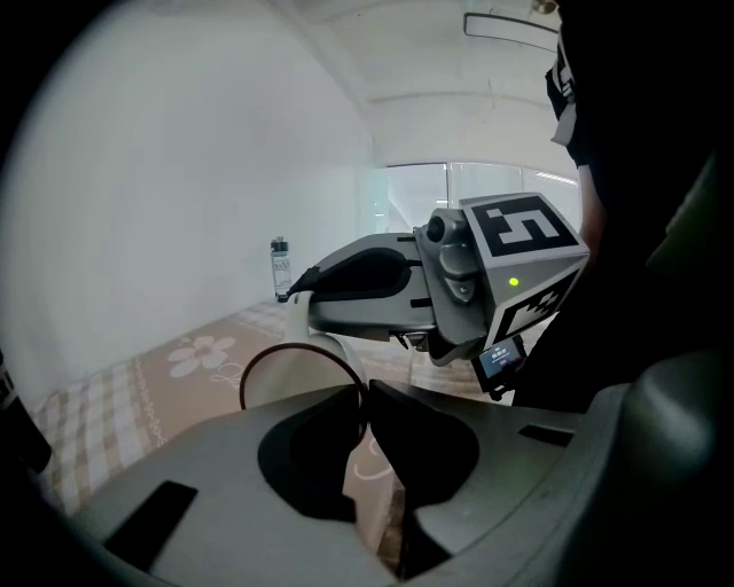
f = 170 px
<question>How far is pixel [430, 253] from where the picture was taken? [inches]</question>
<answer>It's about 4.7 in away.</answer>
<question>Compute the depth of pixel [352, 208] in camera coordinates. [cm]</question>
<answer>Somewhere near 139.3 cm.</answer>
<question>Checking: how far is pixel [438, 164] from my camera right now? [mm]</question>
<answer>Pixel [438, 164] sits about 2154 mm away.</answer>
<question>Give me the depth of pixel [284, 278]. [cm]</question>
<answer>The camera is 65.3 cm from pixel [284, 278].</answer>
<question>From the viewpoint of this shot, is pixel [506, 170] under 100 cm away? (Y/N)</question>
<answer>N</answer>
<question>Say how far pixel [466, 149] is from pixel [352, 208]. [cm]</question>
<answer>The distance is about 213.9 cm.</answer>
